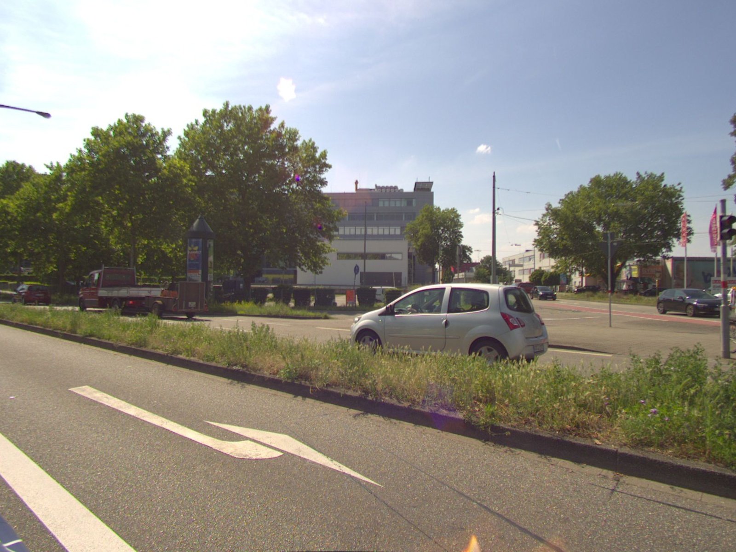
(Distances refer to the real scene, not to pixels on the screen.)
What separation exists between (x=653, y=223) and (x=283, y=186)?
68511mm

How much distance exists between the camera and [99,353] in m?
9.07

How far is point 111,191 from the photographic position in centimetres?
2757

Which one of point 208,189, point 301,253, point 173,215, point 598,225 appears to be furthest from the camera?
point 598,225

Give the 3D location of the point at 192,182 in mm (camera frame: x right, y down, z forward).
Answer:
(-12490, -6434, 31812)

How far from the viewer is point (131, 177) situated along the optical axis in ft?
96.7

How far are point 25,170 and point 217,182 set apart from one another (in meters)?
28.8

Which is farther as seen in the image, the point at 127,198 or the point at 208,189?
the point at 208,189

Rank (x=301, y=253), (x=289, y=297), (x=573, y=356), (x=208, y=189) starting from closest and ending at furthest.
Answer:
(x=573, y=356), (x=289, y=297), (x=208, y=189), (x=301, y=253)

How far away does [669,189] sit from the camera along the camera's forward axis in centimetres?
8090

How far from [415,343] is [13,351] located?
8557 millimetres

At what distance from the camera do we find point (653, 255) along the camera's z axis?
263ft

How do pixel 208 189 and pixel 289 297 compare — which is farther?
pixel 208 189

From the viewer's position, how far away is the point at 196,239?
25.2 m

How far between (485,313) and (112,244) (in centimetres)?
3533

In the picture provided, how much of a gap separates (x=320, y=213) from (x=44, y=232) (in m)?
23.3

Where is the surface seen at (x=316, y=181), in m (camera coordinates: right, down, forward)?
(-4.02, -7.03, 35.14)

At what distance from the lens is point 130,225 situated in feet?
102

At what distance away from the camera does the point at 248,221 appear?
32.5m

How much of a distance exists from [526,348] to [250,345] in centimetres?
425

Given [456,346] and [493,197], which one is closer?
[456,346]

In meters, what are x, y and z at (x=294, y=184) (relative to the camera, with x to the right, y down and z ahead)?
(-5.82, -6.97, 35.77)

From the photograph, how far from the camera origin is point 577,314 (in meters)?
7.14
